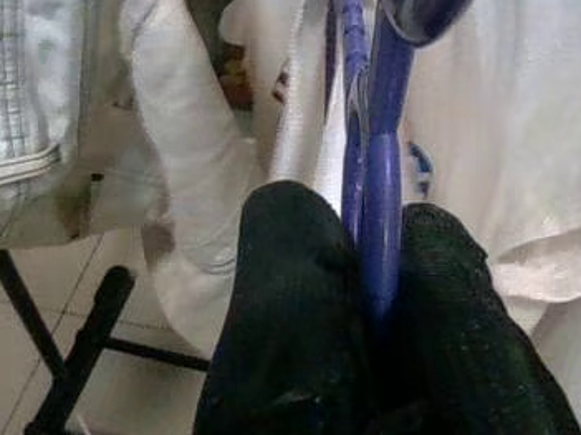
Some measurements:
(1) How far does the camera sit from point x=35, y=57?
a: 25.0 inches b: 12.6 inches
Solution: b
(2) How far does the camera sit from point x=108, y=66?
a: 13.2 inches b: 28.7 inches
Solution: a
(3) How far does the camera sit from point x=563, y=277?
a: 13.4 inches b: 24.3 inches
Solution: a
(4) How far does the camera sit from point x=374, y=235?
a: 2.0 inches b: 3.0 inches
Solution: b
(5) How far does the camera sit from point x=378, y=285?
a: 12.2 inches b: 2.9 inches c: 4.7 inches d: 7.6 inches
Solution: b
(6) How far does the camera sit from point x=343, y=310?
a: 0.8 inches b: 1.5 inches c: 4.9 inches d: 2.7 inches
Solution: d
